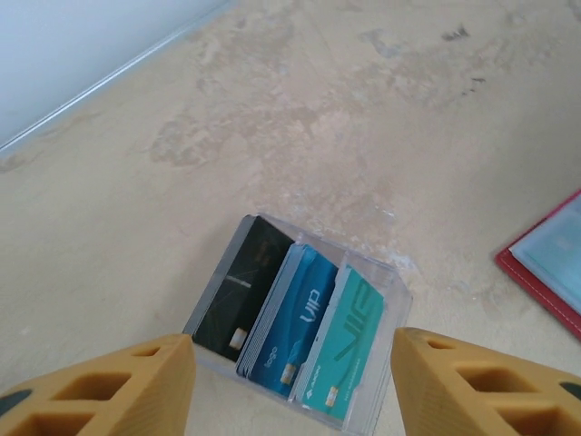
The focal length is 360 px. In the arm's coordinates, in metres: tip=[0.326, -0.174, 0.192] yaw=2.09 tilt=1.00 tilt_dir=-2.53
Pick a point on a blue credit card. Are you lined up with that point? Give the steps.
Blue credit card: pixel (289, 340)
Spot straight below the gripper: (322, 387)
Offset right in the picture ~ -0.020 m
Offset up in the picture ~ 0.026 m
Picture right, in the arm's axes = (cos(yaw), sin(yaw)) = (cos(2.09), sin(2.09)) = (-0.496, 0.868)
Picture up, in the arm's axes = (-sin(yaw), cos(yaw)) = (-0.868, -0.496)
Move = offset right * picture right + offset up * picture up = -0.020 * (-0.496, 0.868) + 0.026 * (-0.868, -0.496) = (-0.013, -0.030) m
Goal = tip + move = (0.326, -0.174) + (-0.013, -0.030) = (0.313, -0.204) m
Distance to move = sqrt((-0.013)**2 + (-0.030)**2) = 0.033 m
Lined up (within 0.02 m)? 0.033 >= 0.02, so no
